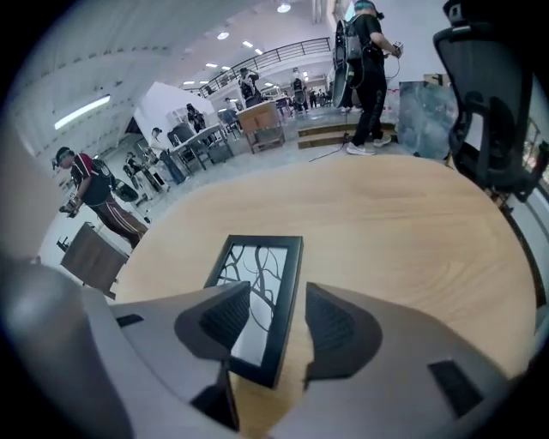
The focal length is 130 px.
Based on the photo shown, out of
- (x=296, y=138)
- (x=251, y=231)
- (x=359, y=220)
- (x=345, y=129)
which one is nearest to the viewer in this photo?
(x=359, y=220)

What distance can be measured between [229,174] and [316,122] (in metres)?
1.60

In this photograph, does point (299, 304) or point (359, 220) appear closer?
point (299, 304)

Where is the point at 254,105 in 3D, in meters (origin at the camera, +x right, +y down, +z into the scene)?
(-0.494, -2.534, 2.276)

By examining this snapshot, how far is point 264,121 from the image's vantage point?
1.63 m

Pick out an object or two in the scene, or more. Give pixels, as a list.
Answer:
- black office chair [493, 95]
- round wooden table [411, 224]

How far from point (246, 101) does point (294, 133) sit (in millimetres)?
1551

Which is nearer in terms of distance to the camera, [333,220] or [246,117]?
[333,220]

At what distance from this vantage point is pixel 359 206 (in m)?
0.17

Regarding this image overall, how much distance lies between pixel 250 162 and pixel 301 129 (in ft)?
3.06

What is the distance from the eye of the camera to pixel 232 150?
2.35 m

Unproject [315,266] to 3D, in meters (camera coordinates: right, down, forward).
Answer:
(0.043, 0.052, 0.137)

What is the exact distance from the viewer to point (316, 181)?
0.23m

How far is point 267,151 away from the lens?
1.95 meters

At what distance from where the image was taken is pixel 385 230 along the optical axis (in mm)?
132

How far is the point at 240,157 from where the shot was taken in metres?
2.19

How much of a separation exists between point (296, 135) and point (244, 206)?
7.458 feet

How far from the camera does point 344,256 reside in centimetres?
13.3
